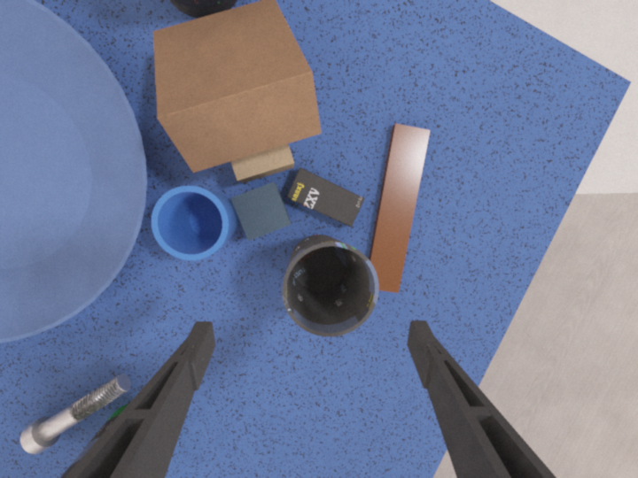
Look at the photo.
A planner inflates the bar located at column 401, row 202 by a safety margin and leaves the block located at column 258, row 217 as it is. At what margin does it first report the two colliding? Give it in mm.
73 millimeters

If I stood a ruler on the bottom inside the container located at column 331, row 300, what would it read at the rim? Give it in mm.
81 millimeters

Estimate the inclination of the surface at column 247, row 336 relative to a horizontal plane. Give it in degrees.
0 degrees

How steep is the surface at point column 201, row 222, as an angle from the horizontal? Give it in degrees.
0 degrees

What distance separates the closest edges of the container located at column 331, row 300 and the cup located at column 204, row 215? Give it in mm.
45 millimeters

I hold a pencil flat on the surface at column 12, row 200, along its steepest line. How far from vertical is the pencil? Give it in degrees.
90 degrees

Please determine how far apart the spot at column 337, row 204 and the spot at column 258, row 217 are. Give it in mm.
65 millimeters

